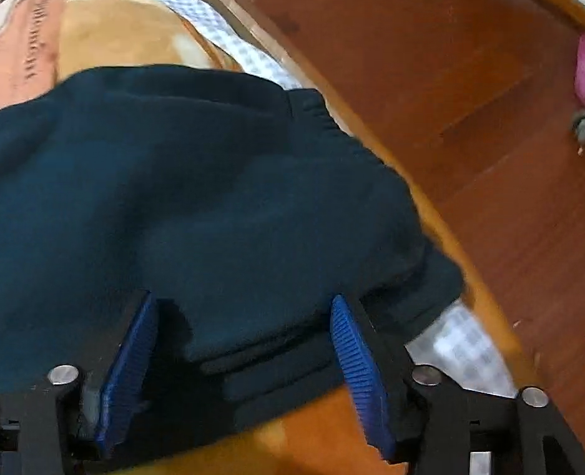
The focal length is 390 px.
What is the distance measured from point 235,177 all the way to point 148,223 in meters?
0.04

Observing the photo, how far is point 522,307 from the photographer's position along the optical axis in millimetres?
566

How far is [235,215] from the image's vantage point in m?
0.13

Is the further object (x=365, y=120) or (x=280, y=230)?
(x=365, y=120)

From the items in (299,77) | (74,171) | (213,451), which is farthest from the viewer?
(299,77)

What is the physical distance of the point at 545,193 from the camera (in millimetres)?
614

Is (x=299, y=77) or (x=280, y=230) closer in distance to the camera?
(x=280, y=230)

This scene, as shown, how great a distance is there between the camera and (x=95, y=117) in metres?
0.15

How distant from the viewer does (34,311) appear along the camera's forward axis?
4.10 inches

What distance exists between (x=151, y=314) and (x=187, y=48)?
7.83 inches

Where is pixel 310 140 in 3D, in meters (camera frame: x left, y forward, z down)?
(-0.008, 0.159, -0.041)

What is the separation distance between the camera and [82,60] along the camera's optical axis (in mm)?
200

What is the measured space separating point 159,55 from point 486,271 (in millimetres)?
603

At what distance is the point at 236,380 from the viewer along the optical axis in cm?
11.3

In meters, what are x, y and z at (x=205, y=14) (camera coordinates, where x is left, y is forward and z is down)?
(0.094, 0.378, -0.253)

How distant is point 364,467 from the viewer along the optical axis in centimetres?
11.5

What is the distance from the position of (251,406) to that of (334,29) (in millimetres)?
1003

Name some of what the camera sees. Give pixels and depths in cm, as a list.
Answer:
- wooden floor (472, 75): 74.7 cm
- pants (104, 193): 12.4 cm
